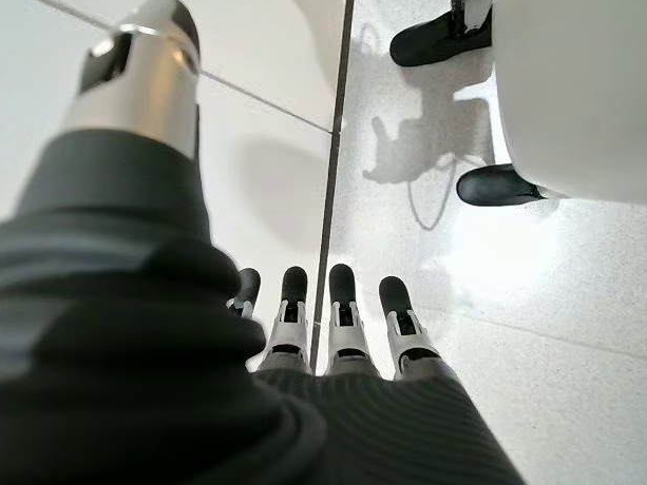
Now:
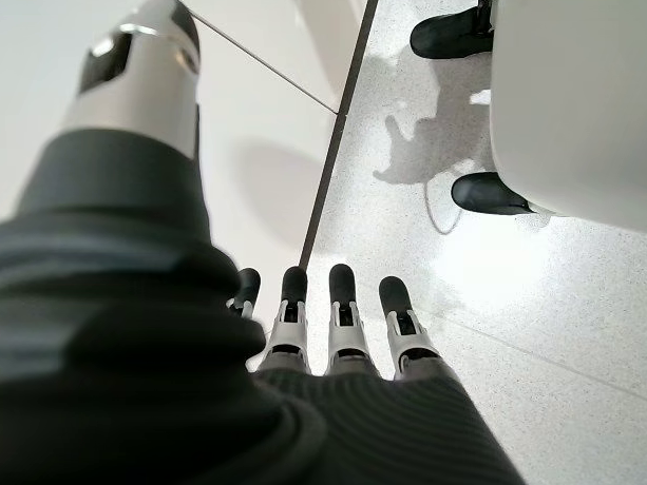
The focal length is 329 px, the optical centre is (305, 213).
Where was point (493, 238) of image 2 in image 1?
[506, 230]
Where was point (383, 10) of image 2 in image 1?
[358, 29]
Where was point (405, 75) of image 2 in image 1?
[390, 85]
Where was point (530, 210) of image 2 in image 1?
[541, 196]
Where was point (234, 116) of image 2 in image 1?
[235, 153]
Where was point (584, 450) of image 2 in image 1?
[638, 431]
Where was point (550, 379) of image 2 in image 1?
[591, 363]
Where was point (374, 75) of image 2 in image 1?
[359, 90]
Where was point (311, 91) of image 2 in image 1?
[303, 115]
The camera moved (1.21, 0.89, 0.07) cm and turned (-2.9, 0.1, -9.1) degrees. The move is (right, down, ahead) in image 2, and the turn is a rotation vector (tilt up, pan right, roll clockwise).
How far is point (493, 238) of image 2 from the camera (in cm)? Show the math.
Match in image 1: (506, 230)
Lens distortion: small
With the camera's turn undone = (506, 230) rotated by (2.9, -0.1, 9.1) degrees = (501, 245)
Parallax in x = 501 - 493 = 8 px, too small to triangulate
Estimated depth ~ 57.5 cm
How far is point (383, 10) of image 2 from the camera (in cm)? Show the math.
Match in image 1: (358, 29)
Lens distortion: small
With the camera's turn undone = (358, 29) rotated by (2.9, -0.1, 9.1) degrees = (390, 18)
Parallax in y = 18 - 10 = 8 px, too small to triangulate
Estimated depth ~ 62.4 cm
